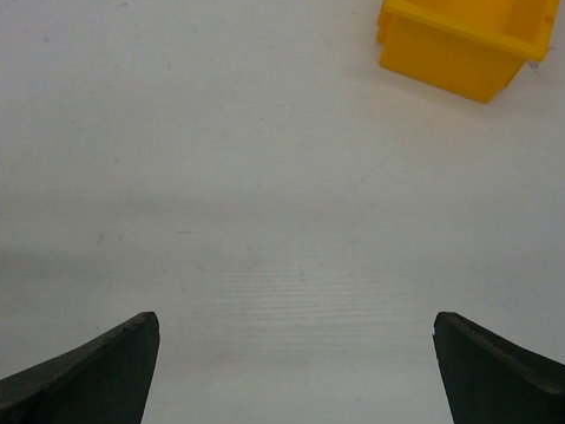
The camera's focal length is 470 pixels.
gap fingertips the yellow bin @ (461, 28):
28 cm
